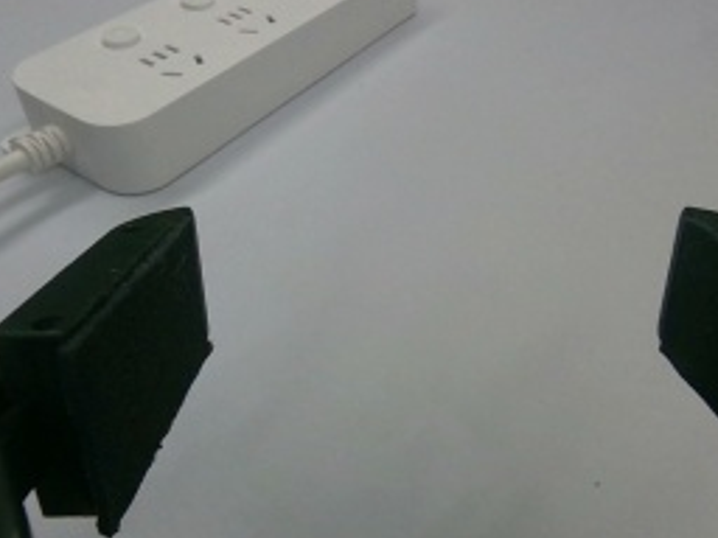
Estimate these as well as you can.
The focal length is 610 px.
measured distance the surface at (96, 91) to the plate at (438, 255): not in view
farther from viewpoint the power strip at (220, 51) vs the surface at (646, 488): the power strip at (220, 51)
